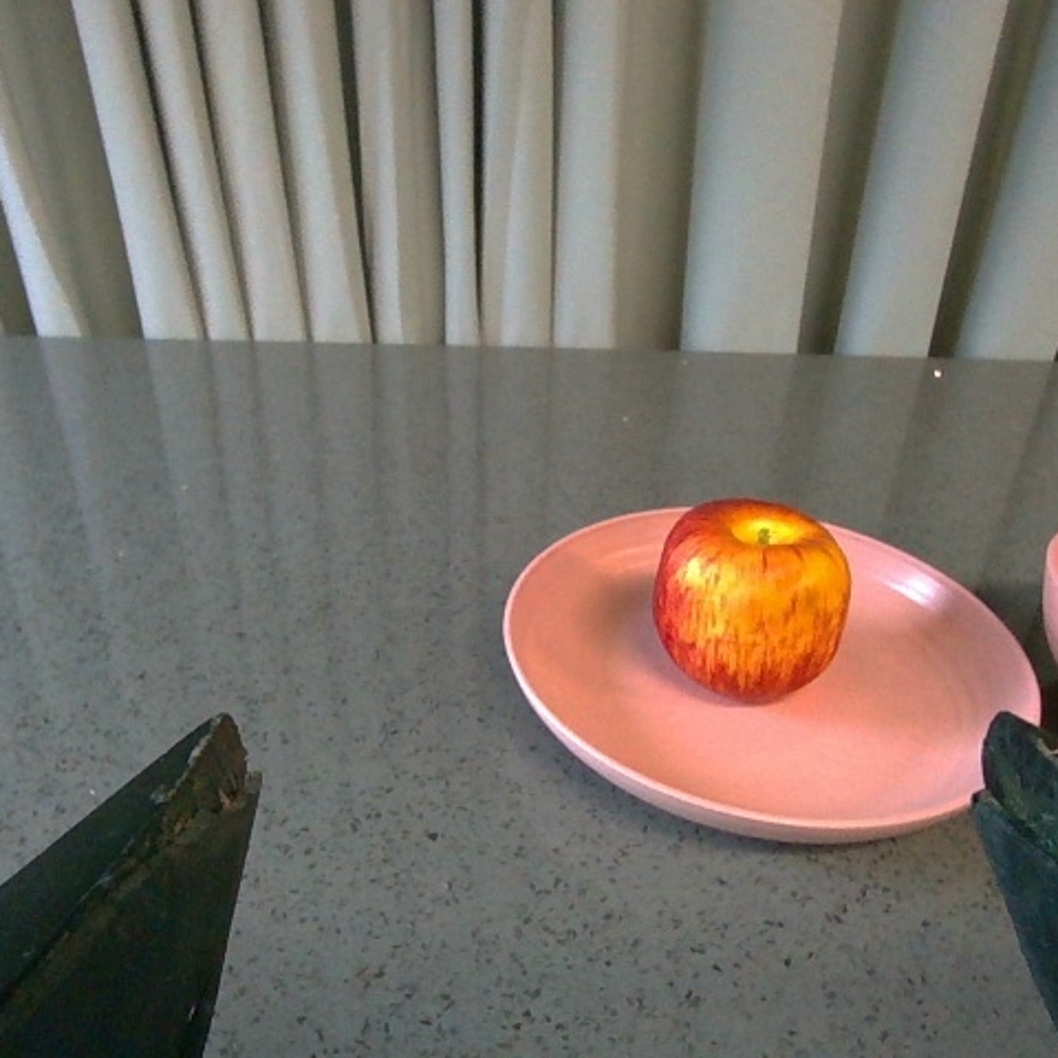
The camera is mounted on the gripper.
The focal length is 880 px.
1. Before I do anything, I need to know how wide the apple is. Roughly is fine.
3 in
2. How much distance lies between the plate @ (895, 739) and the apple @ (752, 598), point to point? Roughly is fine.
3 in
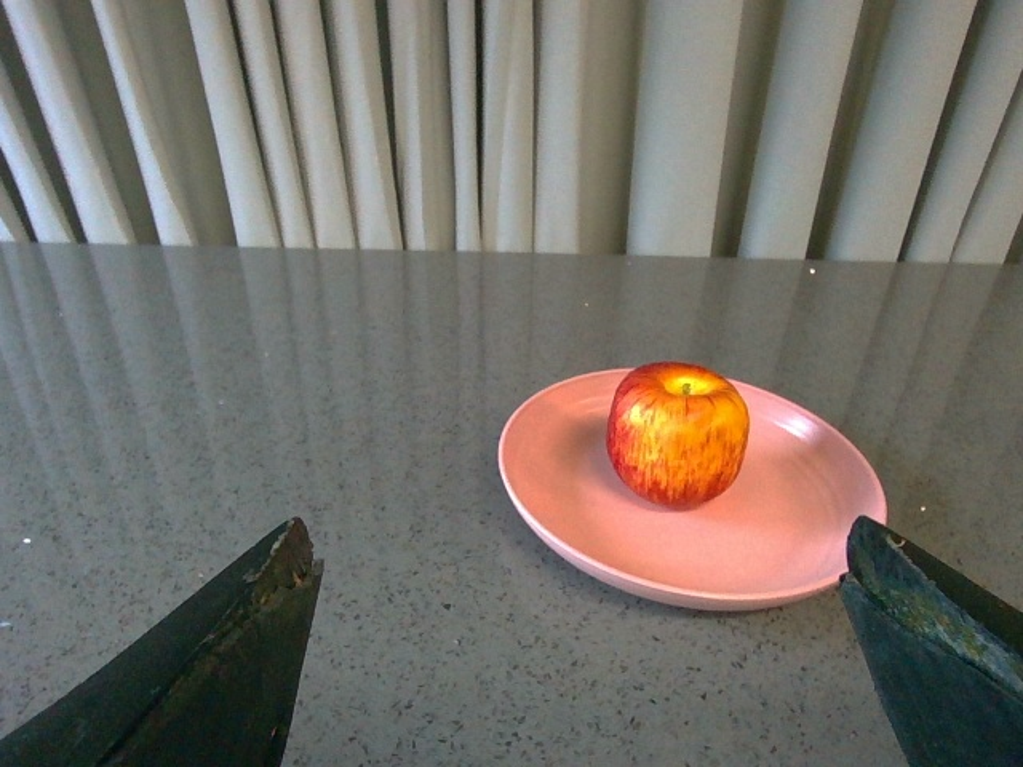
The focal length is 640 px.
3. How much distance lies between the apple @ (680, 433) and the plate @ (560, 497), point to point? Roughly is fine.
3 in
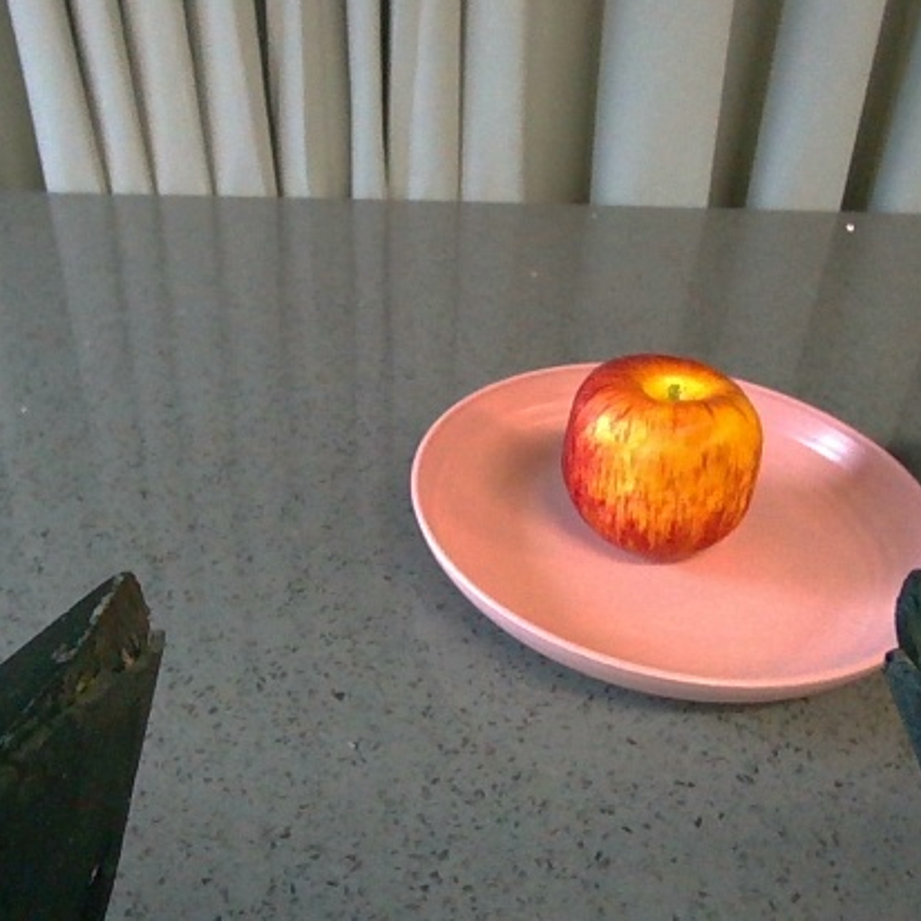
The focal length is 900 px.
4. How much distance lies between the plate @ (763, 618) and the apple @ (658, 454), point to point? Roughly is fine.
3 in
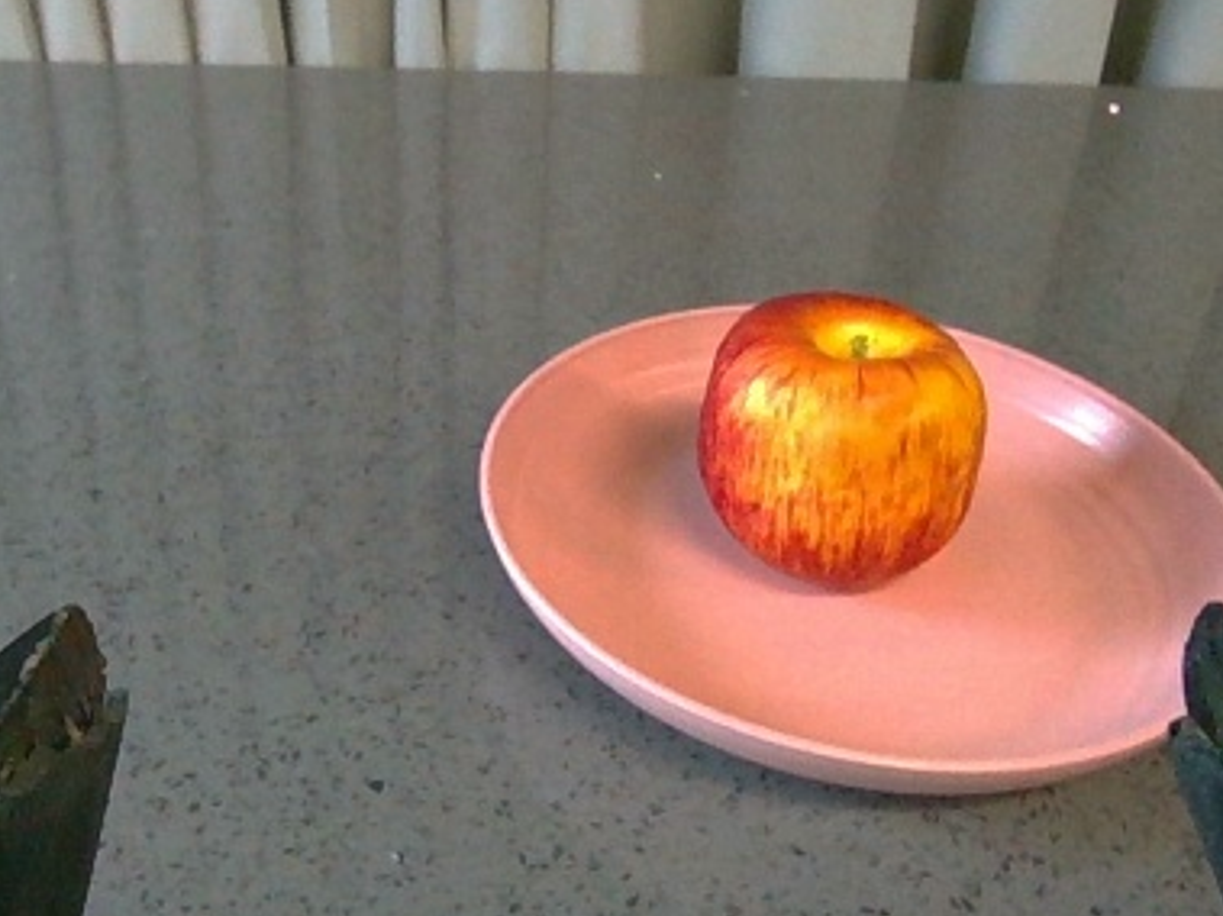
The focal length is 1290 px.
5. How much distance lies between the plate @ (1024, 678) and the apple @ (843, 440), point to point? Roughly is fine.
3 in
